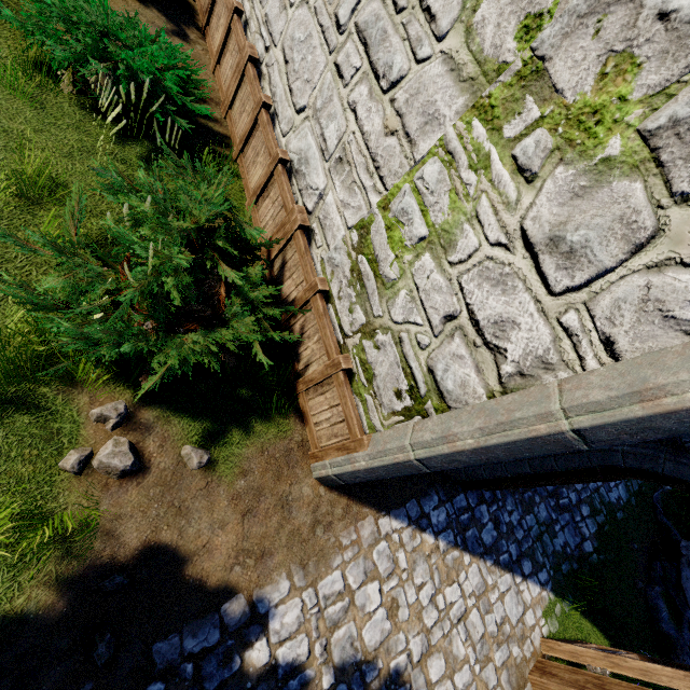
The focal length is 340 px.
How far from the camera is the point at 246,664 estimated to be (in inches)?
129

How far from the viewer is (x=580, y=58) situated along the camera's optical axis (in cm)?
223

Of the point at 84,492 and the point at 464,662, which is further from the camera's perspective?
the point at 464,662

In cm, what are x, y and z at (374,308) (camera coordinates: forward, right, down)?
(375, 32, -39)

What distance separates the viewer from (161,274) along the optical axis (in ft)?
10.4

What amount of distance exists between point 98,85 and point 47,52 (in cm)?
63

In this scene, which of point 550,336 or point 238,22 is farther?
point 238,22

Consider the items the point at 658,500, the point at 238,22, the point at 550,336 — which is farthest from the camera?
the point at 658,500

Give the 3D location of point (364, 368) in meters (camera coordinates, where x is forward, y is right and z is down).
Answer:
(3.92, 0.23, 0.26)

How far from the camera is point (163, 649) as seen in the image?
9.79 ft

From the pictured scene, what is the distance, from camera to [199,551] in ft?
11.2

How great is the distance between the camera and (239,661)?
327 cm

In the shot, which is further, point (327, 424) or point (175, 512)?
point (327, 424)

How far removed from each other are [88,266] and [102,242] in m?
1.17

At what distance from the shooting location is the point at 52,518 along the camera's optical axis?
114 inches

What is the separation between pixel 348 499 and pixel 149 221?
13.1 ft

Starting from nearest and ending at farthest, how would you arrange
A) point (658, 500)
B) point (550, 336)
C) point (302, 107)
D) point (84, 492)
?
1. point (550, 336)
2. point (84, 492)
3. point (302, 107)
4. point (658, 500)

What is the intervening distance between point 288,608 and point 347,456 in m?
1.70

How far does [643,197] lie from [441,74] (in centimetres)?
201

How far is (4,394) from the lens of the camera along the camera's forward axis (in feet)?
9.85

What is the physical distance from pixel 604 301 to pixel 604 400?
25.2 inches

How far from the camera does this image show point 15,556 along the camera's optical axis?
2506 mm

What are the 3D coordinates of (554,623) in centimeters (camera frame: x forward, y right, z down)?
(611, 371, 493)
